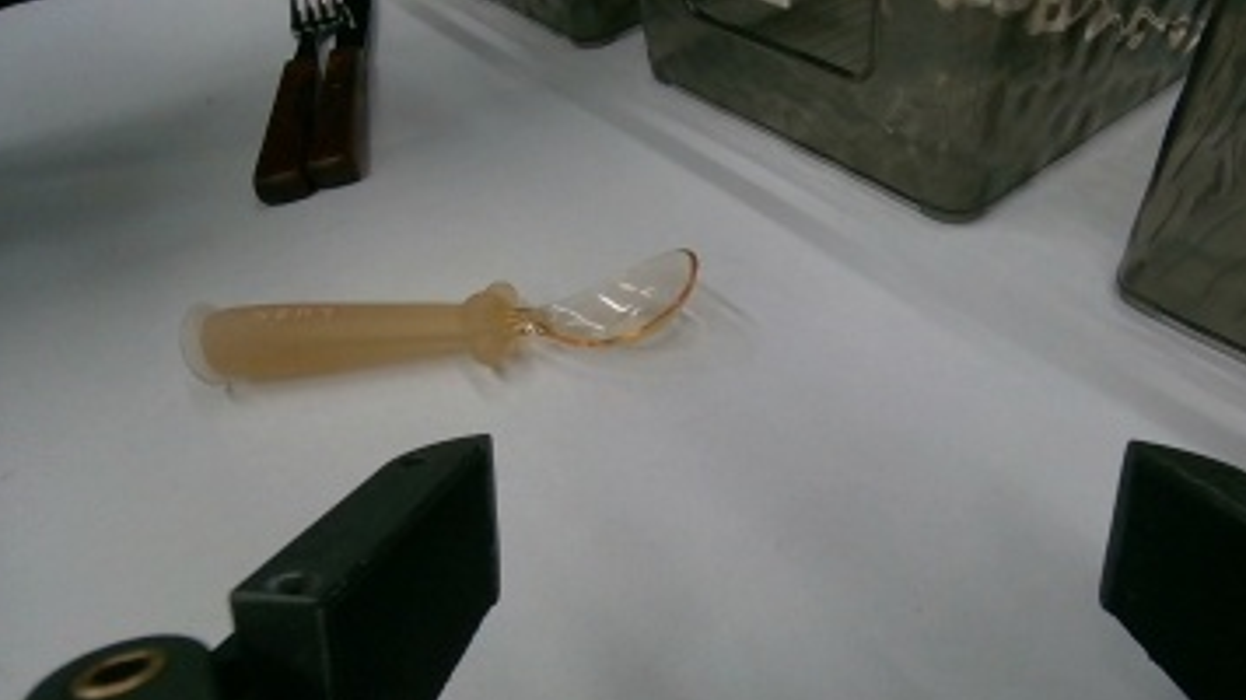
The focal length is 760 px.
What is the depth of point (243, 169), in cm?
27.2
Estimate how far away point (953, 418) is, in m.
0.170
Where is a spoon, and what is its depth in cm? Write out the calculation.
Location: (306, 337)
Edge pixels: (188, 357), (688, 295)
Size in pixels = sqrt((688 - 188)^2 + (357 - 295)^2) = 504 px
True size: about 12.8 cm
Depth = focal length * true size / size in pixels = 760 * 12.8 / 504 = 19.3 cm
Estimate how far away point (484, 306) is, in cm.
19.3
